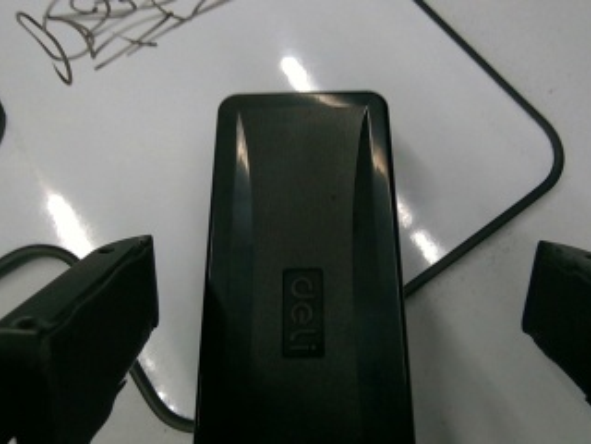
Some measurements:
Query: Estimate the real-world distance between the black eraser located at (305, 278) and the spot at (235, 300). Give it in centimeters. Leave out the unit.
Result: 1.8
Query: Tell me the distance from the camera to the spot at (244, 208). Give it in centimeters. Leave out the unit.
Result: 10.5
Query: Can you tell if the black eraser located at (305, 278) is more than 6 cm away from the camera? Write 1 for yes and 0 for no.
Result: 1
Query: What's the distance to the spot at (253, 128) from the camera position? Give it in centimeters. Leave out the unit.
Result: 11.2
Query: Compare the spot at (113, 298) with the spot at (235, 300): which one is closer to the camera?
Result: spot at (113, 298)
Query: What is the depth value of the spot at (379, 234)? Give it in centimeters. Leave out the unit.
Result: 10.1
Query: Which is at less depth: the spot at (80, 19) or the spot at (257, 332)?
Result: spot at (257, 332)
